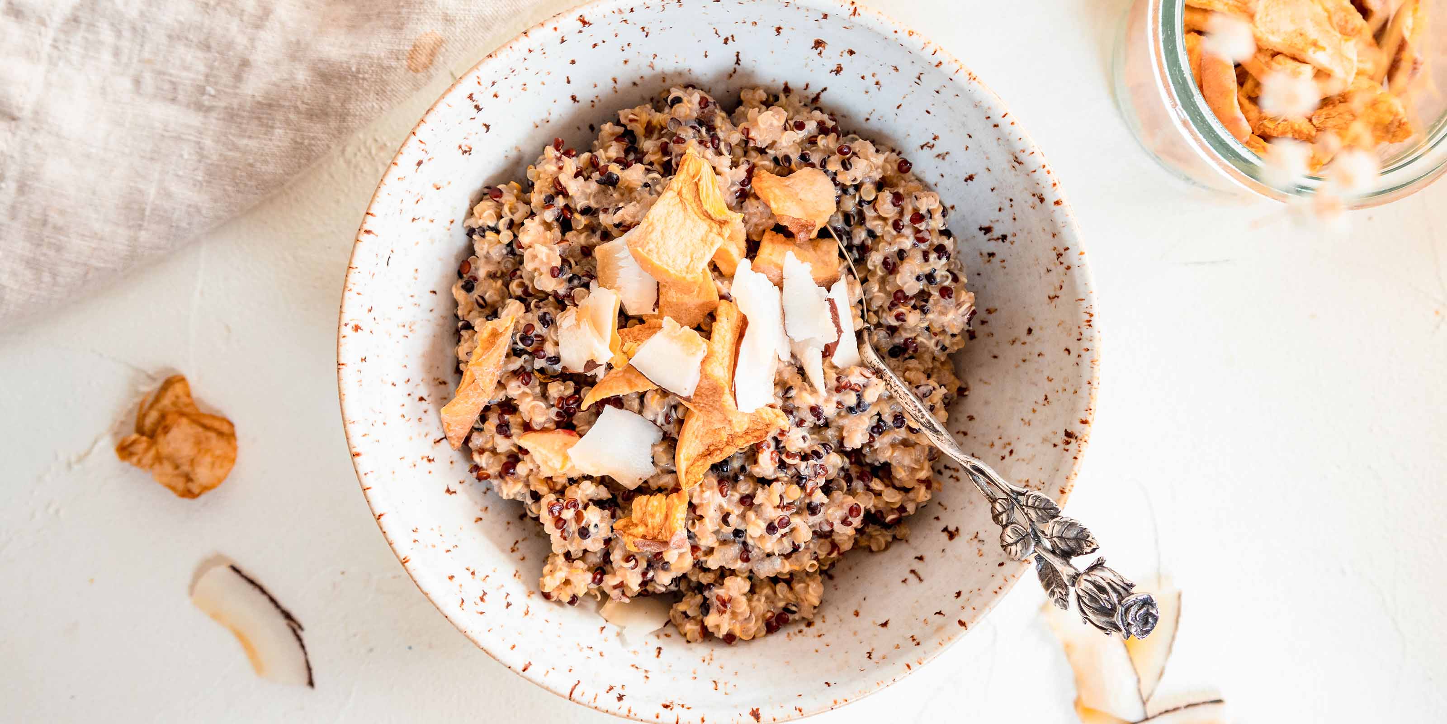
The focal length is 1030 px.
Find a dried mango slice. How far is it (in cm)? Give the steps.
Location: (720, 407)
Edge pixels: (701, 481), (735, 306)
Size in the image = √((735 - 701)² + (481 - 306)²) = 178 px
Physical size ≈ 3.8 cm
Distance = focal length × physical size / size in the image = 1030 × 3.8 / 178 = 22.0 cm
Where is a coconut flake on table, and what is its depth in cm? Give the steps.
Location: (253, 623)
Edge pixels: (204, 568), (314, 687)
Size in the image = √((314 - 204)² + (687 - 568)²) = 162 px
Physical size ≈ 4.4 cm
Distance = focal length × physical size / size in the image = 1030 × 4.4 / 162 = 28.0 cm
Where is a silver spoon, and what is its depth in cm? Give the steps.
Location: (1028, 519)
Edge pixels: (825, 226), (1141, 637)
Size in the image = √((1141 - 825)² + (637 - 226)²) = 518 px
Physical size ≈ 10.1 cm
Distance = focal length × physical size / size in the image = 1030 × 10.1 / 518 = 20.1 cm
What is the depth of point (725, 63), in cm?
24.2
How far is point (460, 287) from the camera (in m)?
0.24
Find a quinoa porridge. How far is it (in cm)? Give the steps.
Location: (695, 364)
Edge pixels: (643, 594), (786, 86)
Size in the image = √((786 - 643)² + (594 - 86)²) = 528 px
Physical size ≈ 11.9 cm
Distance = focal length × physical size / size in the image = 1030 × 11.9 / 528 = 23.2 cm
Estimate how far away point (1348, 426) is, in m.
0.30
